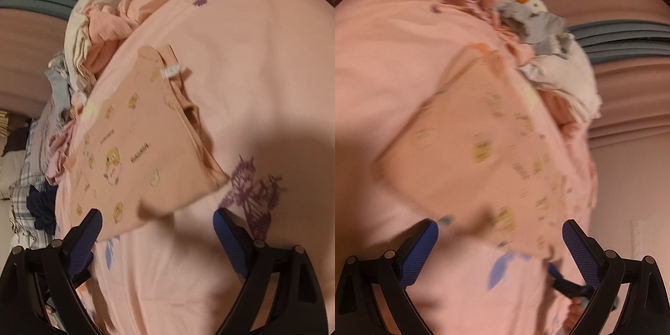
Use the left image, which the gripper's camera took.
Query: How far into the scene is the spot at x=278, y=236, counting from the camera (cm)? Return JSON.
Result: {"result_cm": 7.3}
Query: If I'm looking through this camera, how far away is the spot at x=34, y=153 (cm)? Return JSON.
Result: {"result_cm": 72.7}
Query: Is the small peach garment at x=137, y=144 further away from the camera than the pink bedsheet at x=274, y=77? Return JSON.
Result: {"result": true}
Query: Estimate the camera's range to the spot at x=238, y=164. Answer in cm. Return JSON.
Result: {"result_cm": 10.1}
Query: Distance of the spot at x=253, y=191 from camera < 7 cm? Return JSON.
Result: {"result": false}
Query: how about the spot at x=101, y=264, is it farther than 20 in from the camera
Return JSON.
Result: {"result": false}
